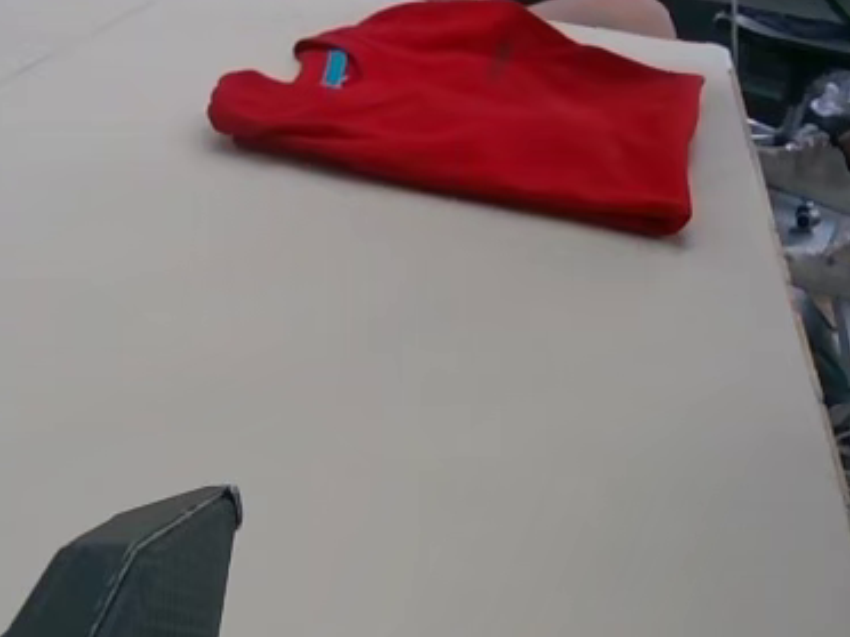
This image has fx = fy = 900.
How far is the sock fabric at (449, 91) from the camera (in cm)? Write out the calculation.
Actual size ≈ 21.8 cm
Opposite edges: (299, 61), (691, 141)
Apparent size = √((691 − 299)² + (141 − 61)²) = 400 px
Depth = focal length × actual size ÷ apparent size = 900 × 21.8 ÷ 400 = 49.0 cm
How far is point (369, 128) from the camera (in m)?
0.42
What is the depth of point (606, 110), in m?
0.47
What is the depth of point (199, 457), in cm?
24.5
